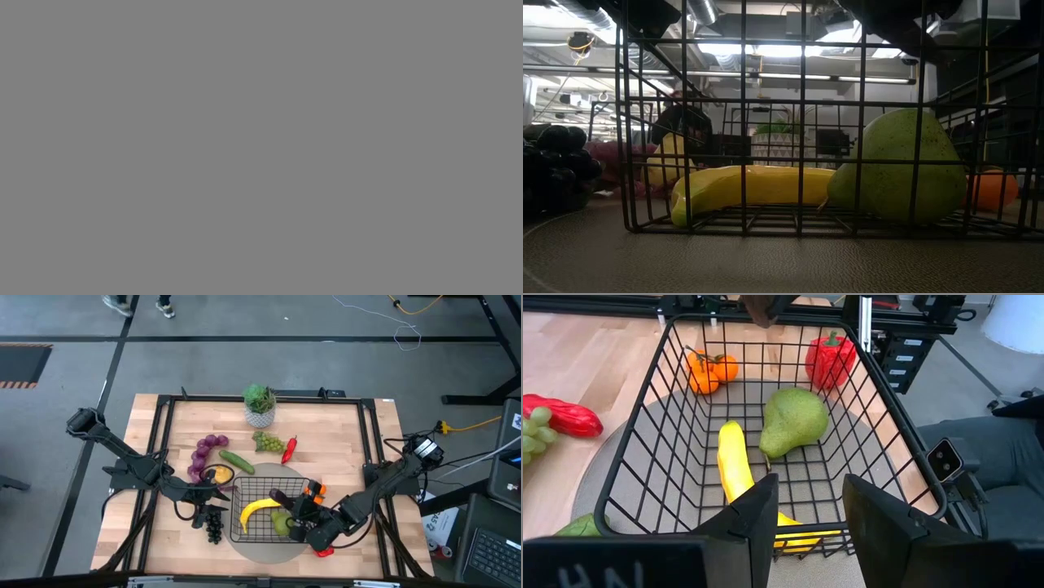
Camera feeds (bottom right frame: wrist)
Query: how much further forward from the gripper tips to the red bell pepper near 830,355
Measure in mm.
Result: 330 mm
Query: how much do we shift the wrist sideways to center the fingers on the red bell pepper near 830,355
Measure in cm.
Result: right 5.7 cm
